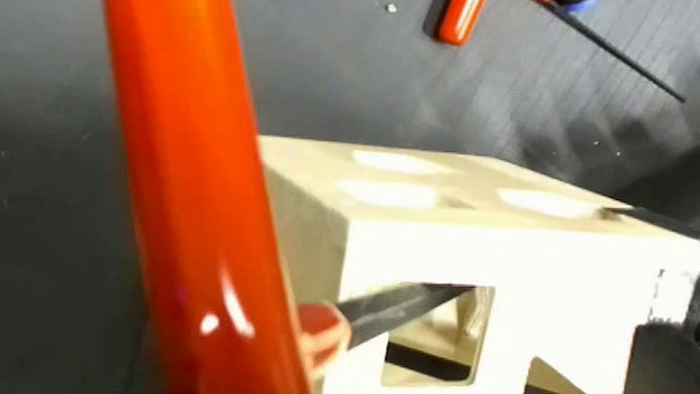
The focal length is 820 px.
the spot at (x=315, y=100) distance to camera ... 0.36 m.
farther one between the spot at (x=102, y=224) and the spot at (x=199, y=312) ... The spot at (x=102, y=224).
the spot at (x=462, y=238) vs the spot at (x=538, y=82) closest ... The spot at (x=462, y=238).
which farther the spot at (x=349, y=165) or the spot at (x=498, y=106) ... The spot at (x=498, y=106).
